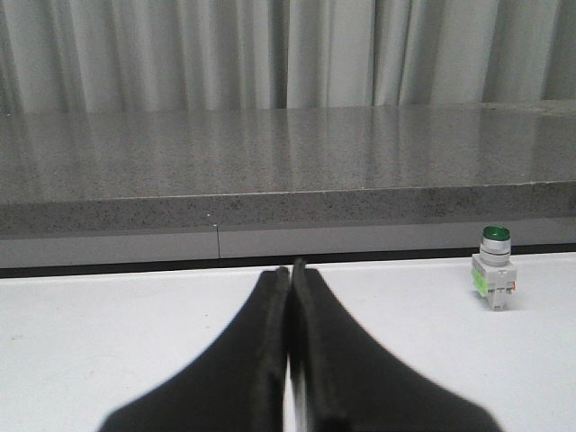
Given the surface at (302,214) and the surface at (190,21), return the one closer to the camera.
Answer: The surface at (302,214).
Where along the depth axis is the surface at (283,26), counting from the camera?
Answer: 106.7 centimeters.
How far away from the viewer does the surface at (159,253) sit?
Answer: 54.1 centimeters.
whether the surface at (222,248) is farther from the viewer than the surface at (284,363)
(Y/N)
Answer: Y.
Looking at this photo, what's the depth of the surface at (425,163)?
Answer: 60.8 centimeters.
